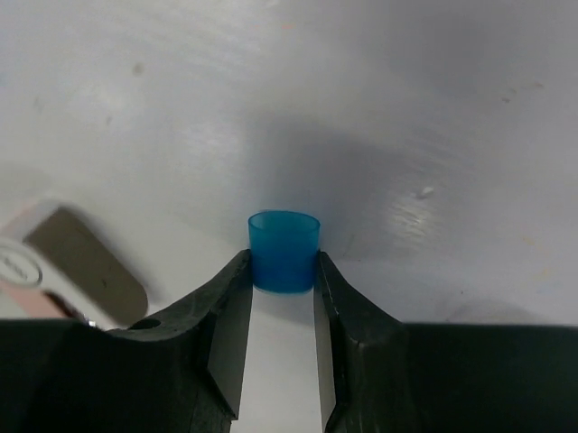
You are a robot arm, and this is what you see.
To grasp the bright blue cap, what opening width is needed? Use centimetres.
2.6

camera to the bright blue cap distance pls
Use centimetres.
13.2

